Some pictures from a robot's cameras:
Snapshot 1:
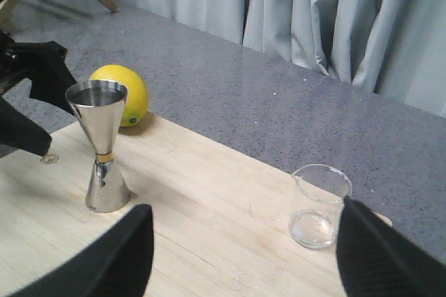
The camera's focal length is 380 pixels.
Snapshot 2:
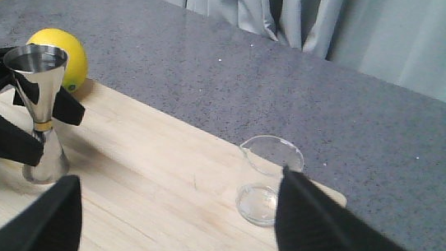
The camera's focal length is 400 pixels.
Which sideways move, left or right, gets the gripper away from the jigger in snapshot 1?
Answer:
Right.
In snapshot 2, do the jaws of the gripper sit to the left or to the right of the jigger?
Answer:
Right.
